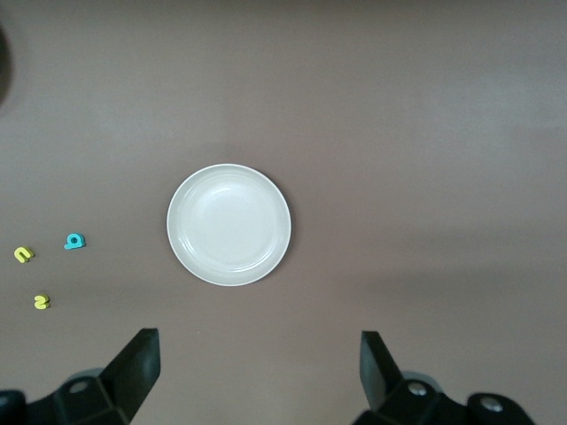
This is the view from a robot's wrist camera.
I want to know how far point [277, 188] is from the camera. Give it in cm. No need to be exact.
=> 56 centimetres
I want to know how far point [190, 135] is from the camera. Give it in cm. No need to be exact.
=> 55 centimetres
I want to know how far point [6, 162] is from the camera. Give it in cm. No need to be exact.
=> 57 centimetres
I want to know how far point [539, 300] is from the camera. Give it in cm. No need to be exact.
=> 57 centimetres
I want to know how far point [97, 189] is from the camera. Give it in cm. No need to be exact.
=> 57 centimetres
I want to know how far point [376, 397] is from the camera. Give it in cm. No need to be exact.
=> 12 centimetres
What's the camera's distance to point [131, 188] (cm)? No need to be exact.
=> 57 centimetres
